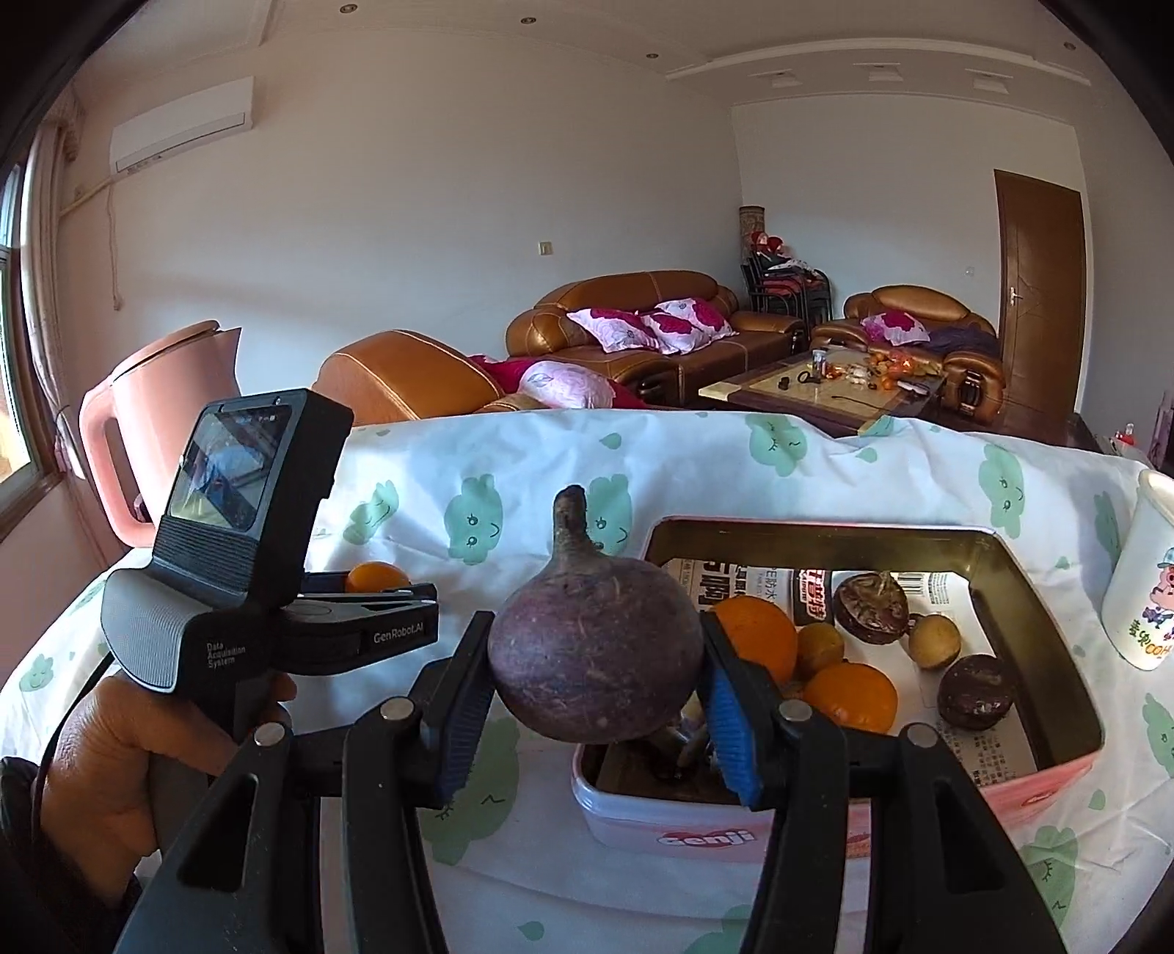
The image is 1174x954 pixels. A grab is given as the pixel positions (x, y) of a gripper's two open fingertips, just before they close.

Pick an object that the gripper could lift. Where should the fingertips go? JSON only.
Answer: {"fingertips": [[872, 669], [921, 608]]}

